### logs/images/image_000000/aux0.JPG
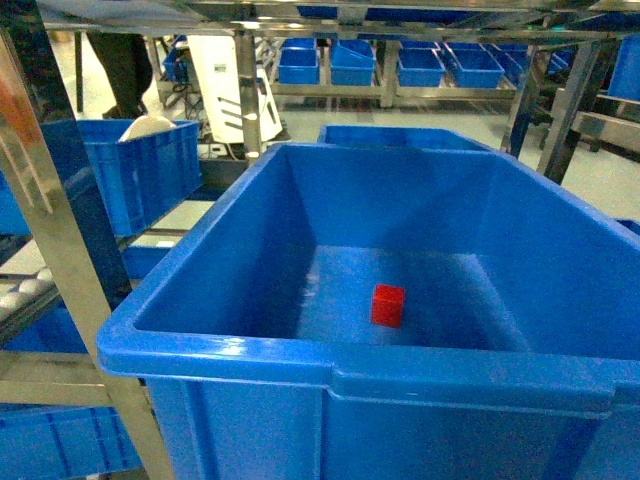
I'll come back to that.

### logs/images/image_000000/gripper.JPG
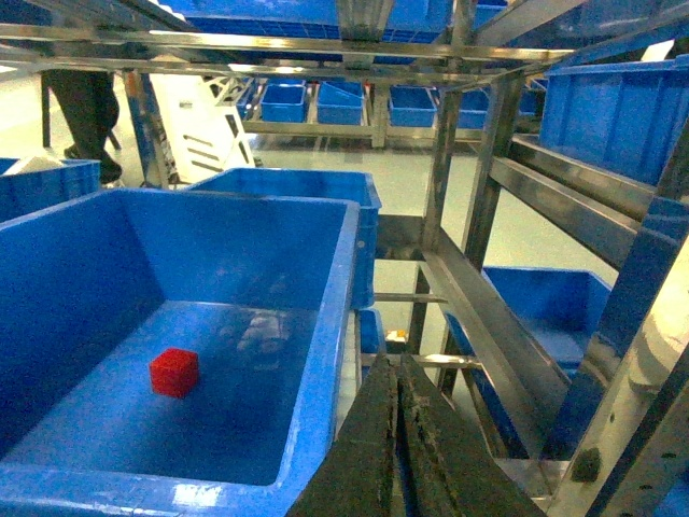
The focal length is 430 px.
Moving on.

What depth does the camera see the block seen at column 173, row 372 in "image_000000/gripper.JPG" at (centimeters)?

44.1

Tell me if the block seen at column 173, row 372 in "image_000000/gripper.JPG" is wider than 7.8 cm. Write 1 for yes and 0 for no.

0

